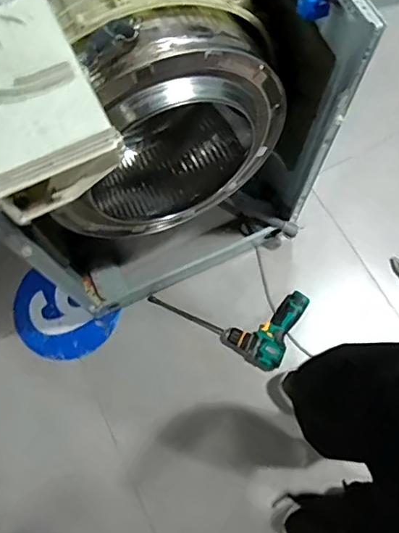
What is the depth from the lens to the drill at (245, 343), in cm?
127.5
